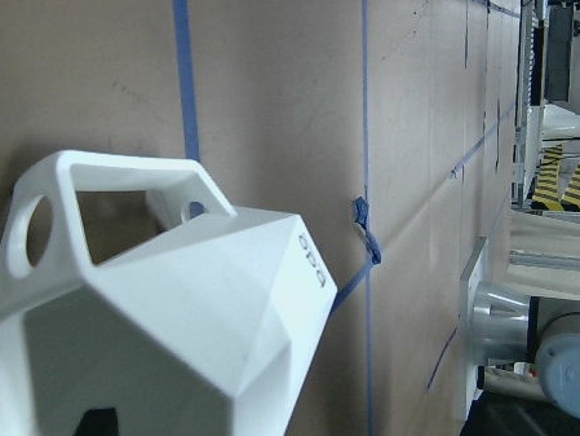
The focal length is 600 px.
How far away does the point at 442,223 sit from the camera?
804mm

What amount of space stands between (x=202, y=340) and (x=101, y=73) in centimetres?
10.2

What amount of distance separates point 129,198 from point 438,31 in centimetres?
57.0

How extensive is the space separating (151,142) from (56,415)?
0.336 ft

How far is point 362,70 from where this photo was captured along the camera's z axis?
448mm

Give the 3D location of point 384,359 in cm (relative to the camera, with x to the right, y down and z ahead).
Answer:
(8.7, 13.1, 56.6)

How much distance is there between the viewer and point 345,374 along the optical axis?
1.514 feet

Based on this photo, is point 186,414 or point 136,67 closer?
point 186,414

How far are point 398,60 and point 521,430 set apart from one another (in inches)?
17.70

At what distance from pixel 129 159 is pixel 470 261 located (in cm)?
94.2

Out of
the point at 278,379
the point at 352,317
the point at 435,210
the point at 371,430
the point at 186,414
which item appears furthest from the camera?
the point at 435,210

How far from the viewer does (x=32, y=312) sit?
14.9 cm

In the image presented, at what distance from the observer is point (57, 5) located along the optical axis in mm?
174

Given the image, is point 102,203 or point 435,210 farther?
point 435,210

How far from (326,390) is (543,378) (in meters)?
0.575

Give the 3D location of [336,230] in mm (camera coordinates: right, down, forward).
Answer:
(32, 9, 418)

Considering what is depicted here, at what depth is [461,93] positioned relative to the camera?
880mm

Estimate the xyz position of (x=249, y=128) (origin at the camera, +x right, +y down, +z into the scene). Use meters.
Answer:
(-0.020, -0.044, 0.292)

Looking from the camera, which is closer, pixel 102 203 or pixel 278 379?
pixel 278 379

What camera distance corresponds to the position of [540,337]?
0.948 metres

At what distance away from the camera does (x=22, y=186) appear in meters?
0.161

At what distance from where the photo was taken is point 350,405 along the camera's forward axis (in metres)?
0.481

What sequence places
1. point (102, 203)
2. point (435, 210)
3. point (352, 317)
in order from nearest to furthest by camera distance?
point (102, 203), point (352, 317), point (435, 210)
